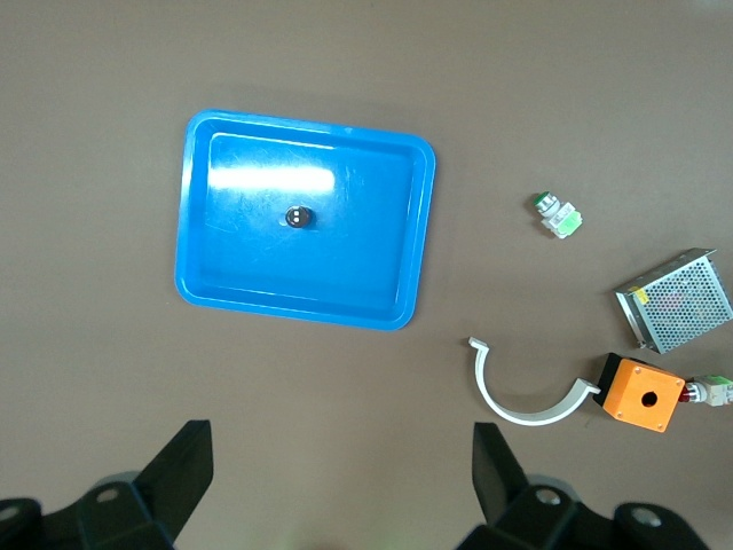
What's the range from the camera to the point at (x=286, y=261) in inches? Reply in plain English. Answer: That's 24.8 inches.
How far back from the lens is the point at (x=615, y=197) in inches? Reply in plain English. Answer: It's 24.1 inches away.
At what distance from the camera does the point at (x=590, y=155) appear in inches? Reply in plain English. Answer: Looks like 23.8 inches.
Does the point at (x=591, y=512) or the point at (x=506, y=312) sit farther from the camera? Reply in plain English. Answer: The point at (x=506, y=312) is the farther one.
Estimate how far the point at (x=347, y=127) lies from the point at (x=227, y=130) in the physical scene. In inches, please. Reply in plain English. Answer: Straight line: 6.5 inches.
